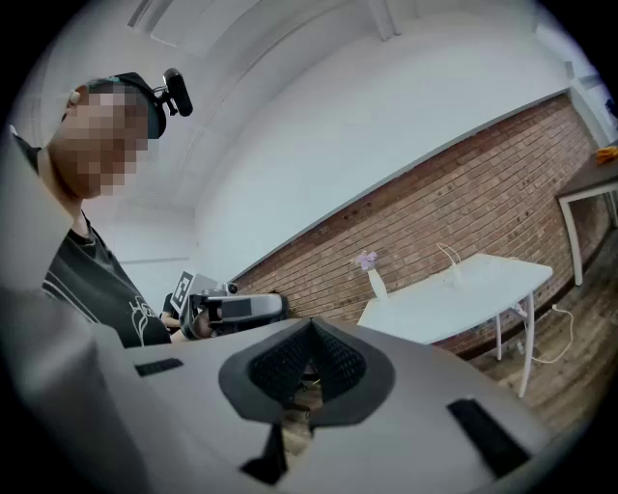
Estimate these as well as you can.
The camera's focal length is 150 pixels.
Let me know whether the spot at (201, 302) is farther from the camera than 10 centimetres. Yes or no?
yes
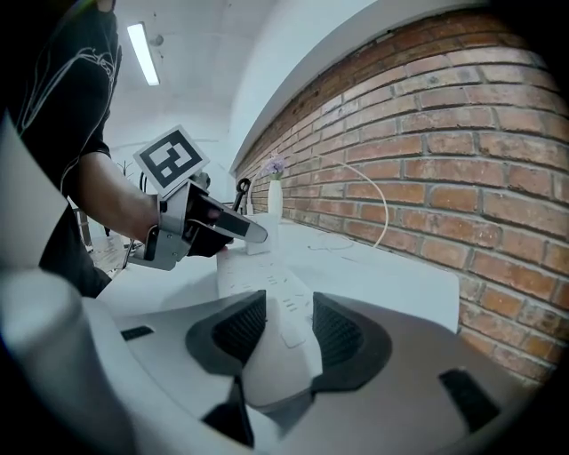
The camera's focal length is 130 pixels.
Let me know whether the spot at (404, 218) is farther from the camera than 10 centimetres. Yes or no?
yes
